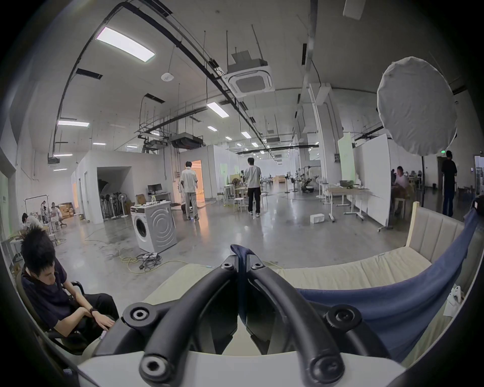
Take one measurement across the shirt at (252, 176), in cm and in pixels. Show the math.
Actual size ≈ 65.0 cm
Opposite edges: (252, 165), (252, 188)
Size in the image = 188 − 165 = 23 px
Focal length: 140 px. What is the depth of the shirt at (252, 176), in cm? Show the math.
Depth = focal length × actual size / size in the image = 140 × 65.0 / 23 = 395.7 cm
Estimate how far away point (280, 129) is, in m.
7.35
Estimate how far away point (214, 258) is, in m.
2.00
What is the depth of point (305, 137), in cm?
670.2
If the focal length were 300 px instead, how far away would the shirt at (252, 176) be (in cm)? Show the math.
Depth = focal length × actual size / size in the image = 300 × 65.0 / 23 = 847.8 cm
